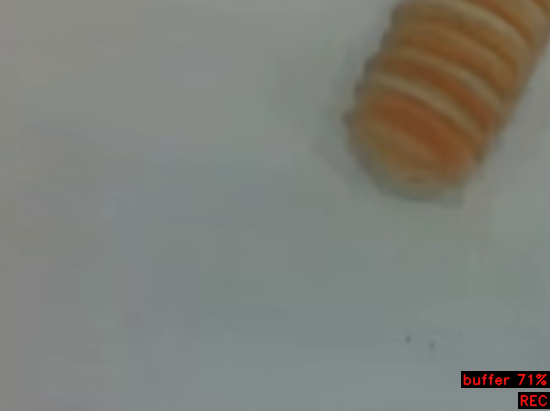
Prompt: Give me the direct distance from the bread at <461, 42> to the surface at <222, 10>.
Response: 4.6 inches

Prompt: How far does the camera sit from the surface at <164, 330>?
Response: 17.8 inches

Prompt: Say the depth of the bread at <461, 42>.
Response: 18.0 inches

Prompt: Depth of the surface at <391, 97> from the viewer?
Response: 17.7 inches

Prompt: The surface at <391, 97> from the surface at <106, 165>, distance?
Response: 4.8 inches

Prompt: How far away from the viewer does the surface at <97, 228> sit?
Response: 18.6 inches

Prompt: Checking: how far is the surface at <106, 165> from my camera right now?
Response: 19.1 inches

